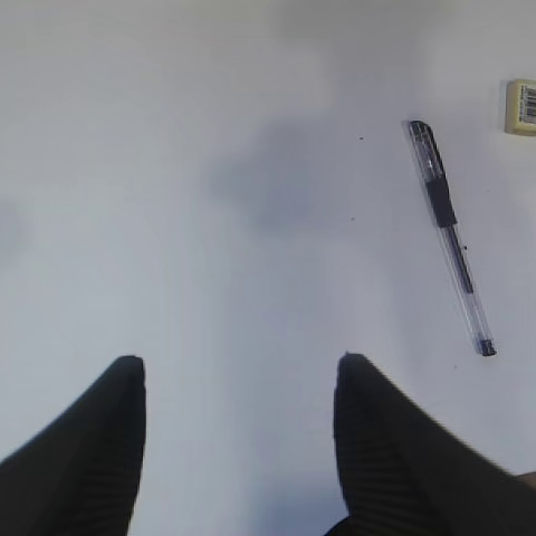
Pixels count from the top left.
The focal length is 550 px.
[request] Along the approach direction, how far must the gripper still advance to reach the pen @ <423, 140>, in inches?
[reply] Approximately 9.6 inches.
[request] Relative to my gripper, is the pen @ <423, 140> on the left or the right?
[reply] Right.
